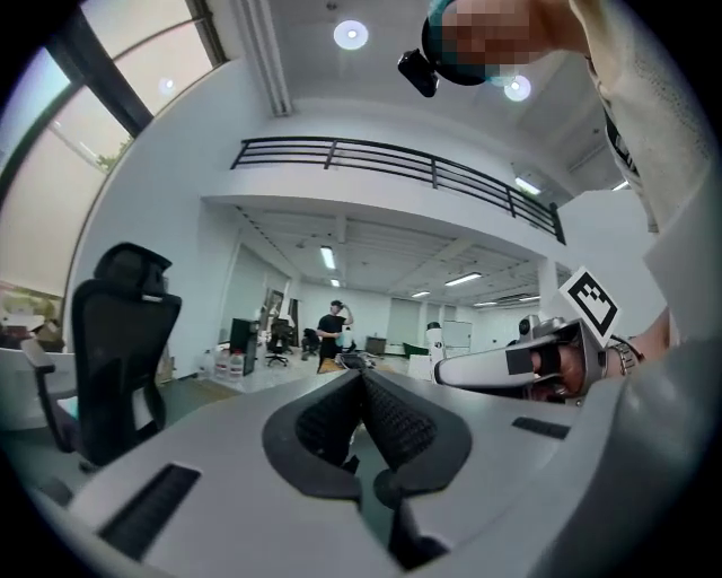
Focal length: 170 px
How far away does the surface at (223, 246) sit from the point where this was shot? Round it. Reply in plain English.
The camera sees the surface at (223, 246) at a depth of 228 cm.
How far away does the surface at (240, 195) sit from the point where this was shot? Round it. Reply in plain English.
The camera sees the surface at (240, 195) at a depth of 165 cm.
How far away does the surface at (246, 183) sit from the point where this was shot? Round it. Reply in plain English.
The camera sees the surface at (246, 183) at a depth of 167 cm.
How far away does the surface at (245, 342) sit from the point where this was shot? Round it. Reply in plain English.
The camera sees the surface at (245, 342) at a depth of 264 cm.
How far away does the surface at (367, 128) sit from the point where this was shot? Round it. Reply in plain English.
The camera sees the surface at (367, 128) at a depth of 217 cm.
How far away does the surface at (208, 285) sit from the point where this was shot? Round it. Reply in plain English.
The camera sees the surface at (208, 285) at a depth of 206 cm.
